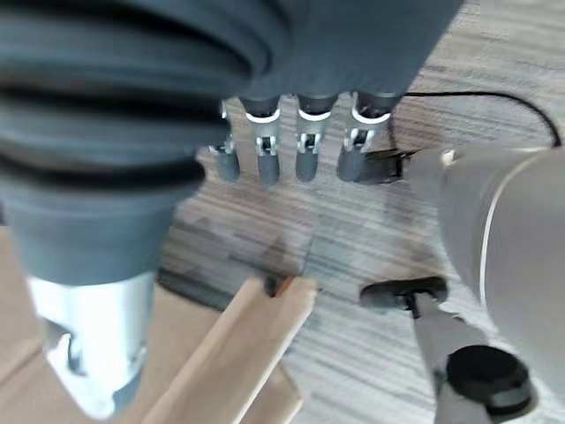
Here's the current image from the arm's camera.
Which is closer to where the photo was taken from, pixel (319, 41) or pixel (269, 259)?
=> pixel (319, 41)
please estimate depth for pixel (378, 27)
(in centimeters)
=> 6.4
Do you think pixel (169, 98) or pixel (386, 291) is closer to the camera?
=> pixel (169, 98)
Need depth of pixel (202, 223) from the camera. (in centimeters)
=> 75.6
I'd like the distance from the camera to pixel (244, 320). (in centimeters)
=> 49.4
